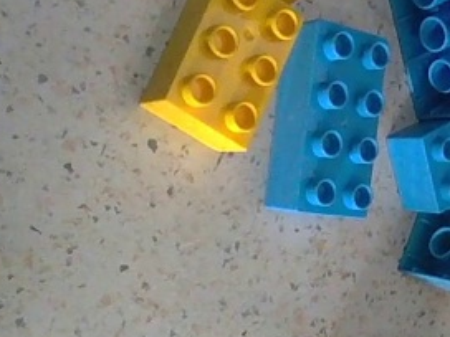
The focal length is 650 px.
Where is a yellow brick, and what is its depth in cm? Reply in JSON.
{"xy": [212, 85], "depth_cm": 18.7}
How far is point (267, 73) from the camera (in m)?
0.198
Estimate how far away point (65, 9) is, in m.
0.185
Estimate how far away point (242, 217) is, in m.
0.225
